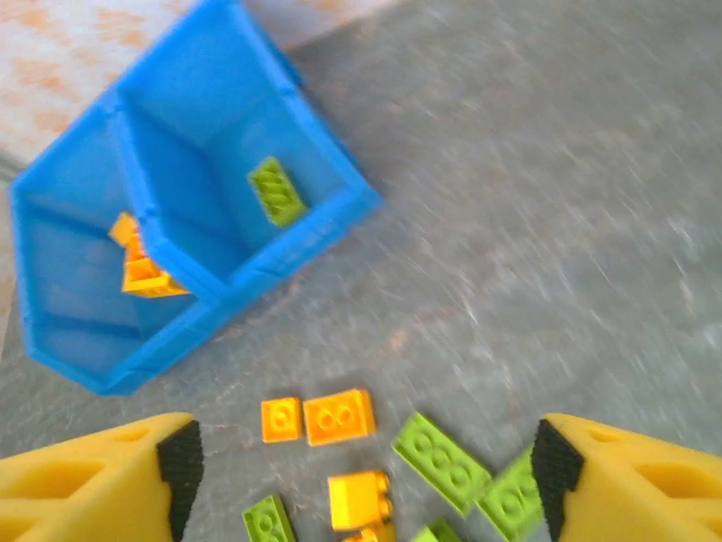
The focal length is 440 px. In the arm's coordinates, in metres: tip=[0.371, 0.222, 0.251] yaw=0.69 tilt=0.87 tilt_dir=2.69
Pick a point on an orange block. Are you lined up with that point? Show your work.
Orange block: at (342, 417)
Going straight down, the gripper lands at: (522, 418)
Offset right in the image ≈ -0.124 m
Offset up in the image ≈ 0.000 m
Image right, in the arm's axes = (cos(yaw), sin(yaw)) = (cos(0.69), sin(0.69)) = (0.771, 0.637)
Image up, in the arm's axes = (-sin(yaw), cos(yaw)) = (-0.637, 0.771)
Move = offset right · image right + offset up · image up = -0.124 · (0.771, 0.637) + 0.000 · (-0.637, 0.771) = (-0.096, -0.079) m
Target = tip + move = (0.371, 0.222) + (-0.096, -0.079) = (0.275, 0.143) m
Distance to move = √((-0.096)² + (-0.079)²) = 0.124 m
Lined up (within 0.02 m)? 0.124 ≥ 0.02, so no
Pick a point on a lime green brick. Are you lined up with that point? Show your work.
Lime green brick: at (510, 501)
Going straight down, the gripper lands at: (522, 418)
Offset right in the image ≈ -0.011 m
Offset up in the image ≈ -0.051 m
Image right, in the arm's axes = (cos(yaw), sin(yaw)) = (cos(0.69), sin(0.69)) = (0.771, 0.637)
Image up, in the arm's axes = (-sin(yaw), cos(yaw)) = (-0.637, 0.771)
Move = offset right · image right + offset up · image up = -0.011 · (0.771, 0.637) + (-0.051) · (-0.637, 0.771) = (0.024, -0.046) m
Target = tip + move = (0.371, 0.222) + (0.024, -0.046) = (0.395, 0.176) m
Distance to move = √(0.024² + (-0.046)²) = 0.052 m
Lined up (within 0.02 m)? 0.052 ≥ 0.02, so no
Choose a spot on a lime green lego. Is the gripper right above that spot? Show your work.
Lime green lego: at (282, 203)
Going straight down, the gripper lands at: (522, 418)
Offset right in the image ≈ -0.189 m
Offset up in the image ≈ 0.187 m
Image right, in the arm's axes = (cos(yaw), sin(yaw)) = (cos(0.69), sin(0.69)) = (0.771, 0.637)
Image up, in the arm's axes = (-sin(yaw), cos(yaw)) = (-0.637, 0.771)
Move = offset right · image right + offset up · image up = -0.189 · (0.771, 0.637) + 0.187 · (-0.637, 0.771) = (-0.265, 0.024) m
Target = tip + move = (0.371, 0.222) + (-0.265, 0.024) = (0.106, 0.246) m
Distance to move = √((-0.265)² + 0.024²) = 0.266 m
Lined up (within 0.02 m)? 0.266 ≥ 0.02, so no
